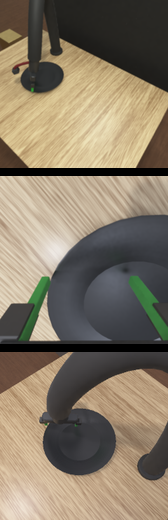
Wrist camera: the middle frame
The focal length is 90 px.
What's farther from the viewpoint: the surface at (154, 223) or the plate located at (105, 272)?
the plate located at (105, 272)
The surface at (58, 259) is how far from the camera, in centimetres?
approximately 14 cm
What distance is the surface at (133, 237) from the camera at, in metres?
approximately 0.11 m
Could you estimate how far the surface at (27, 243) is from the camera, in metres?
approximately 0.14 m
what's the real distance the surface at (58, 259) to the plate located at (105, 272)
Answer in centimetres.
approximately 7 cm
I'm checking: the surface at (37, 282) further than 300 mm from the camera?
no
